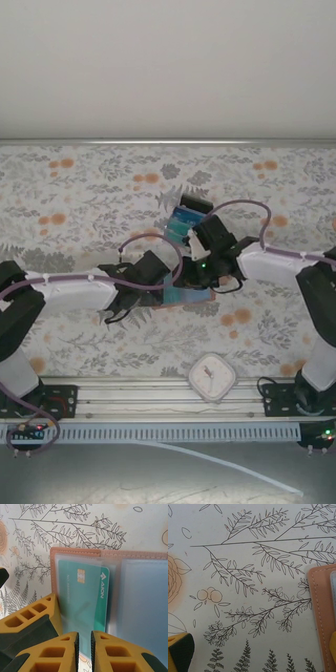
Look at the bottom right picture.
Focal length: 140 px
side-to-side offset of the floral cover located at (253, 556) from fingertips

Left: 0.6 cm.

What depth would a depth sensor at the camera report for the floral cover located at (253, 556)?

10.2 cm.

